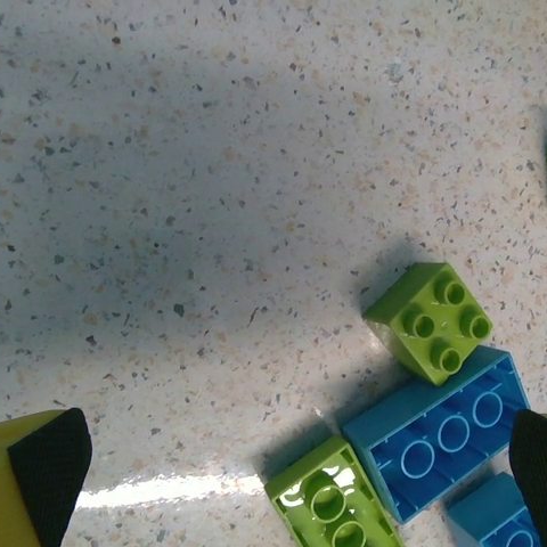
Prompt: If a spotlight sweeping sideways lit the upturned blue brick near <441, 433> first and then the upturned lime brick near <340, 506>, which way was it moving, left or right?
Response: Left

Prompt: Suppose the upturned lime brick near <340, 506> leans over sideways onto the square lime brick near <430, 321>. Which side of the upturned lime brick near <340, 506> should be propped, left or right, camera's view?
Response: Right

